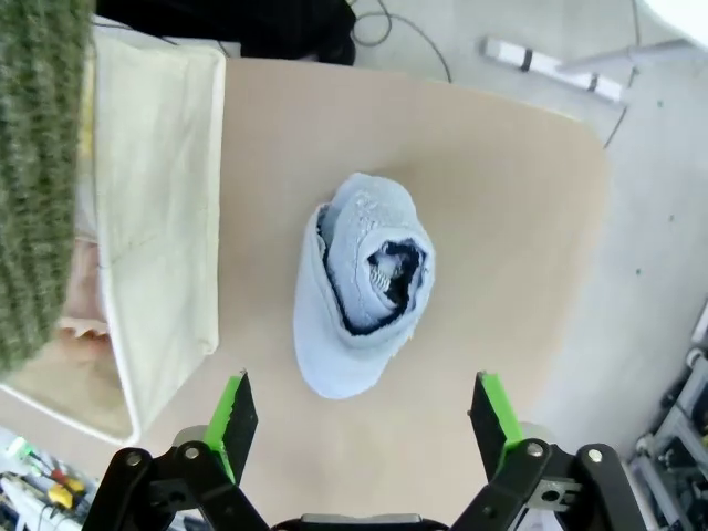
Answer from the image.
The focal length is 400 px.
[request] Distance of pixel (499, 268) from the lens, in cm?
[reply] About 32.0 centimeters.
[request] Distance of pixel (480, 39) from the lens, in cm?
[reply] About 100.2 centimeters.
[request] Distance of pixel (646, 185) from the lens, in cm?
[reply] About 109.6 centimeters.
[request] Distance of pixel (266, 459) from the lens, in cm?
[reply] About 42.6 centimeters.
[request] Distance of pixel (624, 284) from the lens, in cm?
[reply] About 123.3 centimeters.
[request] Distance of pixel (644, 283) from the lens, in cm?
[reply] About 122.3 centimeters.
